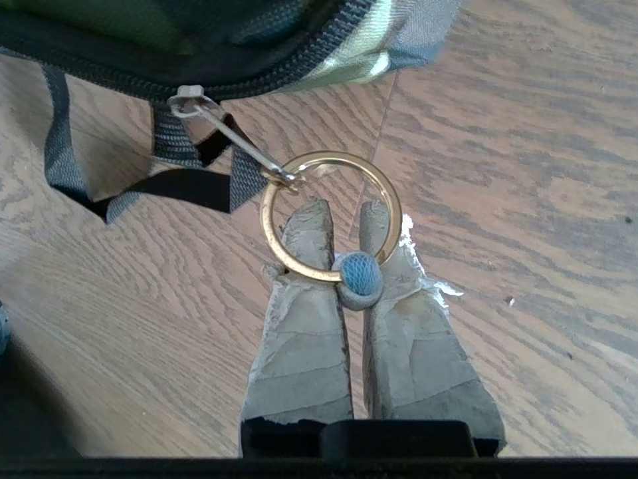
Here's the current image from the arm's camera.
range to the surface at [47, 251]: 41.1 cm
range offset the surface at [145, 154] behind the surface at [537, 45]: 11.3 cm
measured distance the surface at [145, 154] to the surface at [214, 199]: 8.5 cm
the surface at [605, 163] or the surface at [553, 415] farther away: the surface at [553, 415]
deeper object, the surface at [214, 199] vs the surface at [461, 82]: the surface at [214, 199]
